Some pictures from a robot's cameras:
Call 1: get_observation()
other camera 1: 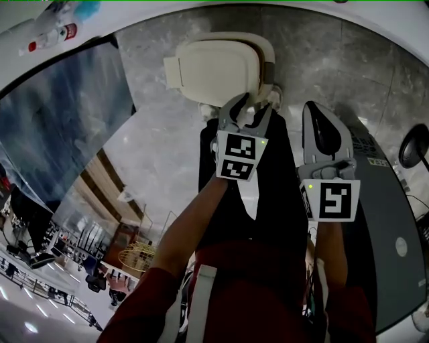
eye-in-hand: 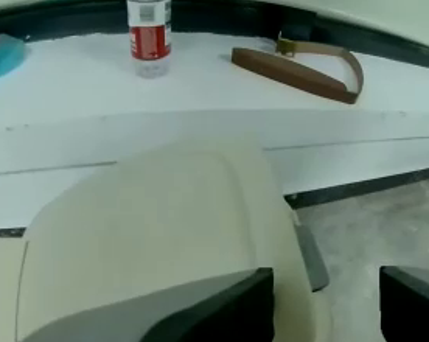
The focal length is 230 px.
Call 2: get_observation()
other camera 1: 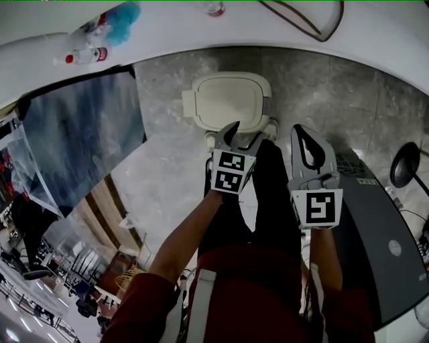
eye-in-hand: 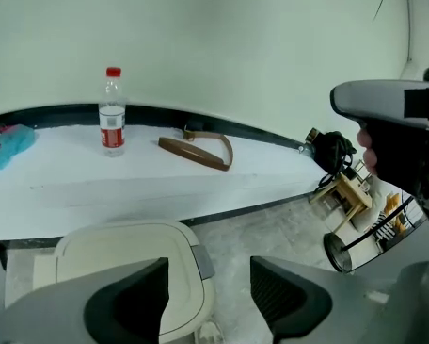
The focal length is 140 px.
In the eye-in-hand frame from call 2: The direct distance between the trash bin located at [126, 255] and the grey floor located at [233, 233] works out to 66.3 cm.
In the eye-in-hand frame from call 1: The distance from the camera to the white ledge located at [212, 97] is 37.2 cm.
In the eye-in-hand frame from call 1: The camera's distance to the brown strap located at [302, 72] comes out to 39.1 cm.
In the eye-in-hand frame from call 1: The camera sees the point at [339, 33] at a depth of 50.8 cm.
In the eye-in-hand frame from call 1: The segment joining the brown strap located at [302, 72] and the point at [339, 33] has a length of 27.6 cm.
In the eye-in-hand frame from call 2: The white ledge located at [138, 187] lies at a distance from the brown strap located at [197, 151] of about 22.3 cm.
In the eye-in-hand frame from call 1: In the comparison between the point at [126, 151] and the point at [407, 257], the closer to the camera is the point at [126, 151].
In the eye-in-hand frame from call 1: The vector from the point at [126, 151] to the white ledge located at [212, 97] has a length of 15.8 cm.
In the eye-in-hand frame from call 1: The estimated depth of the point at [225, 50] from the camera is 47.7 cm.
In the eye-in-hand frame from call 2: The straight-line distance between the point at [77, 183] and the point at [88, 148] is 13.9 cm.
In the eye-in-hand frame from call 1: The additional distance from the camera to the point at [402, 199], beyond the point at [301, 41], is 16.3 cm.
